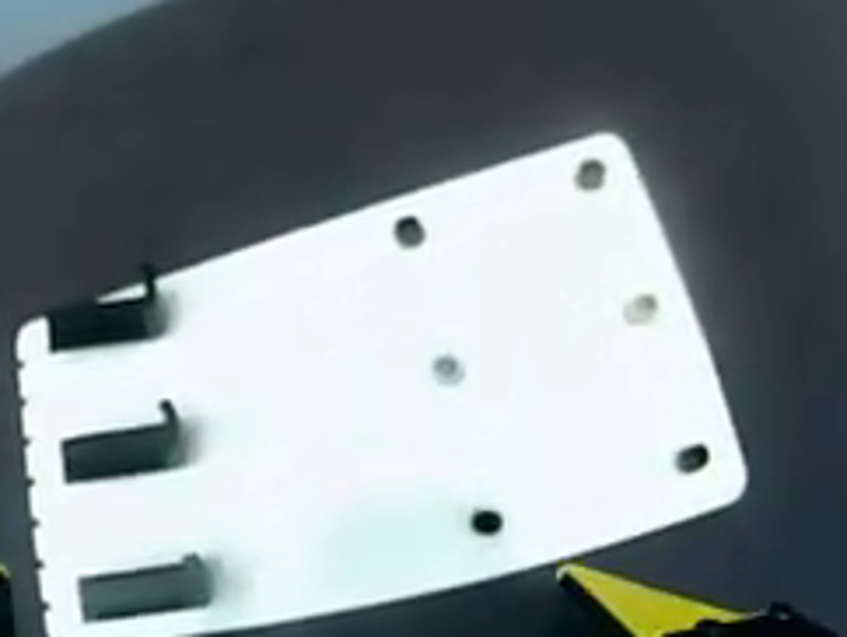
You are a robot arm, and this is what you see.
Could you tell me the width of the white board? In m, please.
0.159 m

